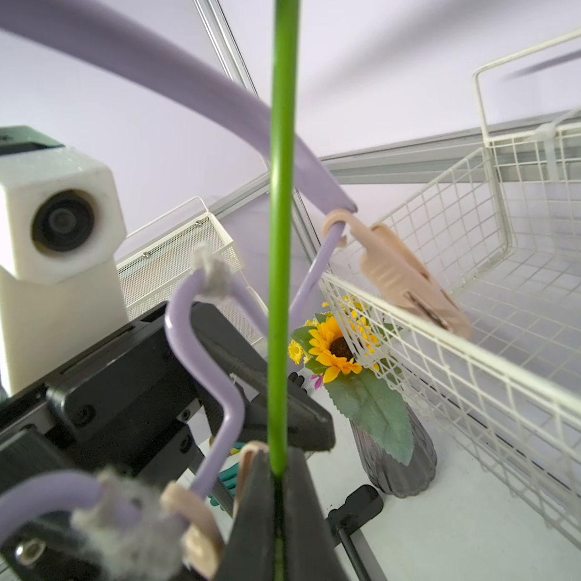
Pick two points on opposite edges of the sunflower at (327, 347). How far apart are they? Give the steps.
Physical size ≈ 5.0 cm
Edge pixels: (316, 327), (341, 372)
Size in the image = √((341 - 316)² + (372 - 327)²) = 51 px
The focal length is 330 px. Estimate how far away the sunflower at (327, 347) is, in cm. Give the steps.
Distance from the camera = focal length · physical size / size in the image = 330 · 5.0 / 51 = 32.4 cm
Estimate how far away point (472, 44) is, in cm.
22.3
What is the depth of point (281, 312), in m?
0.07
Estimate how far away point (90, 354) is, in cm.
12.9
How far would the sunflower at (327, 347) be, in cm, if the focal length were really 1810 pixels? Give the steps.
Distance from the camera = focal length · physical size / size in the image = 1810 · 5.0 / 51 = 177.5 cm
